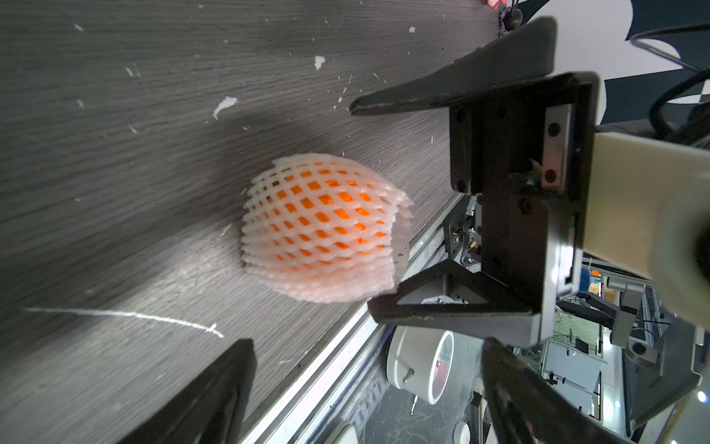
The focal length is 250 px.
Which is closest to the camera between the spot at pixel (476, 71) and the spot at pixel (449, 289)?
the spot at pixel (476, 71)
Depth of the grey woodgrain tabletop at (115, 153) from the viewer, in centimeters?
10.4 cm
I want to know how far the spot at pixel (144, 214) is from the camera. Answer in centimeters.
11.3 cm
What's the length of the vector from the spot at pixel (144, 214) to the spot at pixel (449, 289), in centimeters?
16.8 cm
